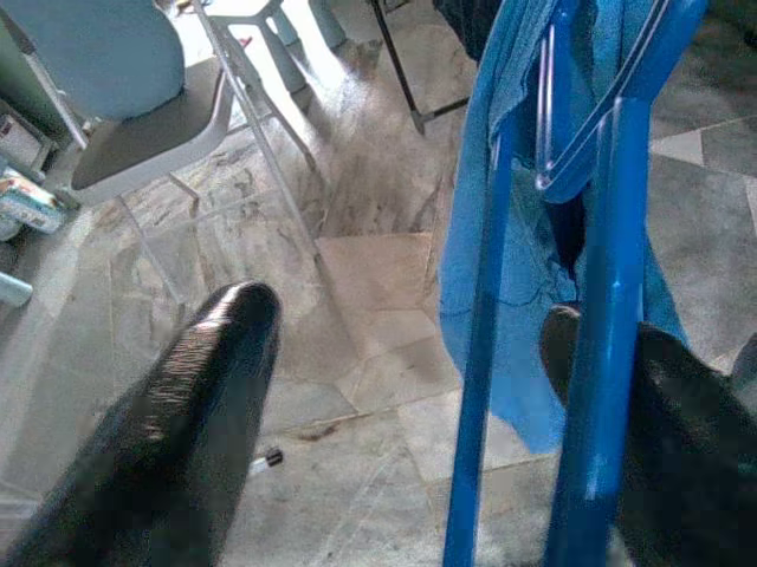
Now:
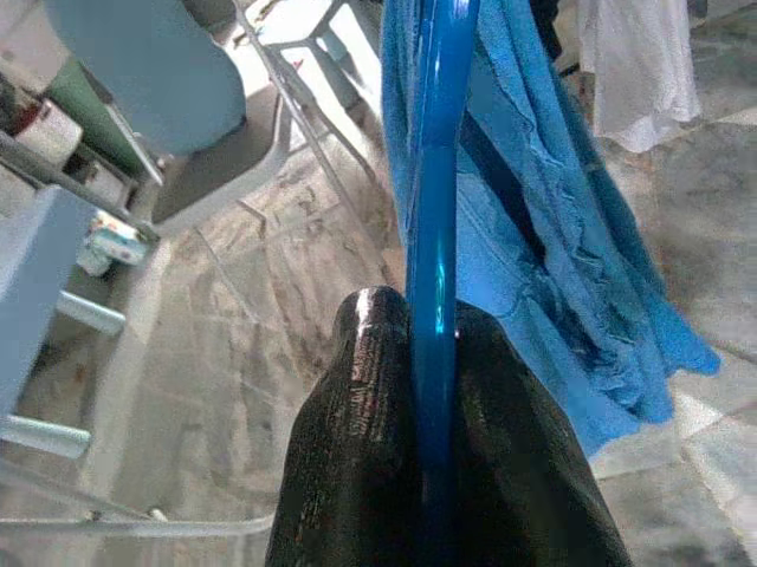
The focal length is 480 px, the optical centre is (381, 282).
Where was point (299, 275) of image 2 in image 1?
[230, 258]
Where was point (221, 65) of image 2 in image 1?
[162, 30]
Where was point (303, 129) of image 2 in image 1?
[245, 108]
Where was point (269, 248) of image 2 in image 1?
[200, 227]
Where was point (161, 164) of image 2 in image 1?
[87, 127]
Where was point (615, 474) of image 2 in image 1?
[520, 462]
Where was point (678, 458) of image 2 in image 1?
hidden
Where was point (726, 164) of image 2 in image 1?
hidden
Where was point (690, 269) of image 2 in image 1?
hidden
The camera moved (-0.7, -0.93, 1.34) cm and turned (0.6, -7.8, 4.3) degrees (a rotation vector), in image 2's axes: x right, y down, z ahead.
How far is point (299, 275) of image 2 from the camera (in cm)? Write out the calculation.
Match in image 1: (230, 258)
Lens distortion: small
Without the rotation = (230, 258) rotated by (-0.6, 7.8, -4.3) degrees = (298, 272)
Disparity in y = 272 - 275 = -3 px, too small to triangulate
Depth by eye ≈ 132.1 cm
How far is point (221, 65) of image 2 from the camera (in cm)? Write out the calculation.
Match in image 1: (162, 30)
Lens distortion: small
Without the rotation = (162, 30) rotated by (-0.6, 7.8, -4.3) degrees = (221, 63)
Disparity in y = 63 - 65 = -2 px, too small to triangulate
Depth by eye ≈ 103.6 cm
